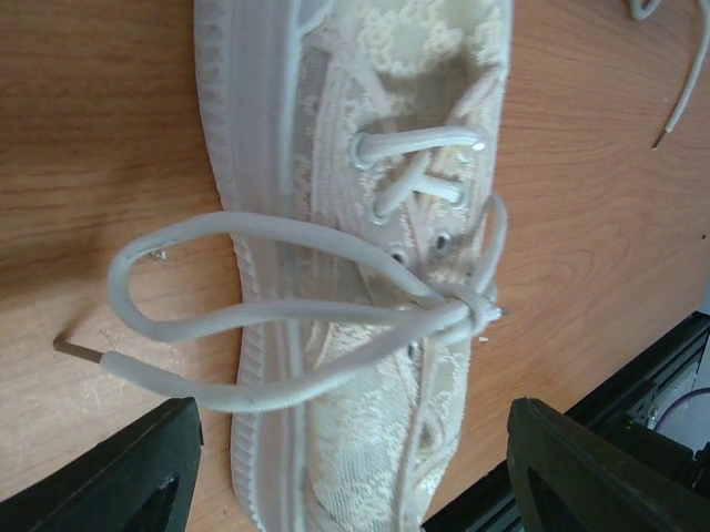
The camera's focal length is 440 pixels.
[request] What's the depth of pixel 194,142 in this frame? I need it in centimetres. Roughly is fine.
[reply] Approximately 13 cm.
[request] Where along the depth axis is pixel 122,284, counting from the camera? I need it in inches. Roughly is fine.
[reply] 5 in or so.
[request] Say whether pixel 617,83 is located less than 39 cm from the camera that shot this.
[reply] yes
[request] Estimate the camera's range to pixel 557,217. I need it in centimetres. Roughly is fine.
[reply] 27 cm.
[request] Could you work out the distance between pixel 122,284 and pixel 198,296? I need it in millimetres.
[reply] They're about 29 mm apart.
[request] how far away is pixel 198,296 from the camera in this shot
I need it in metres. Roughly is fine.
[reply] Approximately 0.14 m.
